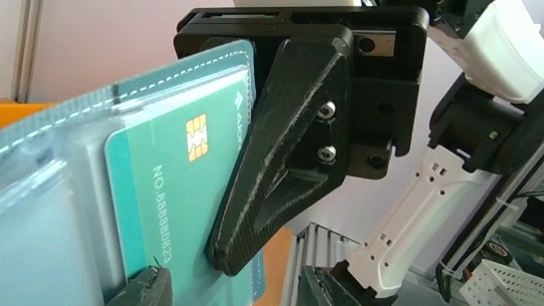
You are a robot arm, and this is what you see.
State the gripper-frame displacement from the fingertips to the teal credit card seen at <170, 161>. Round it.
Answer: 2 cm left, 3 cm up and 1 cm forward
